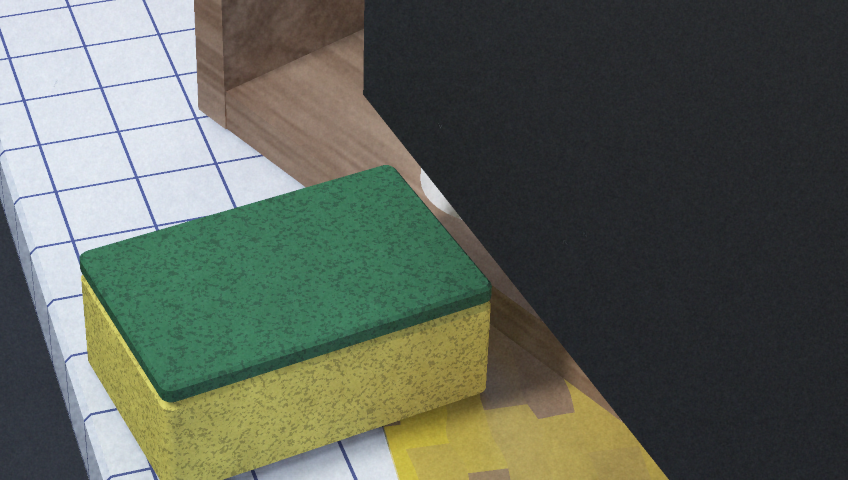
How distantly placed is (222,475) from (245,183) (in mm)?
139

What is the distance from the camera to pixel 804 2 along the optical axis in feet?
1.170

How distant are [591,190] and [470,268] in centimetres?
20.1

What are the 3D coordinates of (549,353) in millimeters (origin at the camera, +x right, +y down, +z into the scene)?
(36, 33, 670)

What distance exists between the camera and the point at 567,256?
1.513 feet

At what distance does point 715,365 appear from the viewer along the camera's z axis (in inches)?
16.34

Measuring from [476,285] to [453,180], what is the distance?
13.4 cm

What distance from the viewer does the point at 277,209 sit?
2.171 ft

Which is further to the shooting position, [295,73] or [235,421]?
[295,73]

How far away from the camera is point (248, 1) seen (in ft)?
2.422

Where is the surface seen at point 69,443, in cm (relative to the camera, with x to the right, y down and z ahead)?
(-27.7, 15.9, 180.4)

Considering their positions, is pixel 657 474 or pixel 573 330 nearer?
pixel 573 330

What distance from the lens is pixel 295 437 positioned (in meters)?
0.634

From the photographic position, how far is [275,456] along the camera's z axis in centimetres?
63.5

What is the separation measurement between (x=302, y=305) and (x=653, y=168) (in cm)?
22.6

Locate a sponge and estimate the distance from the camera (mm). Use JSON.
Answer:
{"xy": [284, 325], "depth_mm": 622}

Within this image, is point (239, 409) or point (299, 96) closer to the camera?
point (239, 409)

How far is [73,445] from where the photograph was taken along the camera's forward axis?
1.802 m
